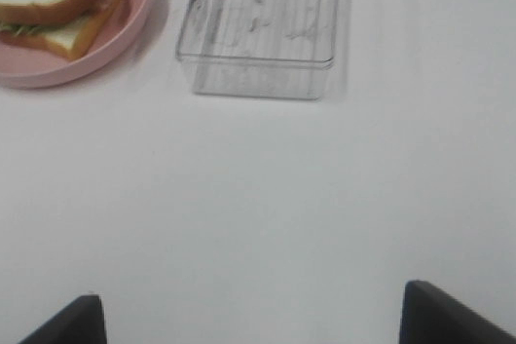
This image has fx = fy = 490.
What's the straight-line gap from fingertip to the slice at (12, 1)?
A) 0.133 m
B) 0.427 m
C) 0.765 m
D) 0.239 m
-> B) 0.427 m
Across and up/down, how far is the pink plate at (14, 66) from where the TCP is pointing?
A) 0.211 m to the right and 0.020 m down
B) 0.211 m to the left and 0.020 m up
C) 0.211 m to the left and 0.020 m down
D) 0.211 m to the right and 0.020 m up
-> B) 0.211 m to the left and 0.020 m up
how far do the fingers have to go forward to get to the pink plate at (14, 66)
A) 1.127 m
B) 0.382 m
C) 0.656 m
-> B) 0.382 m
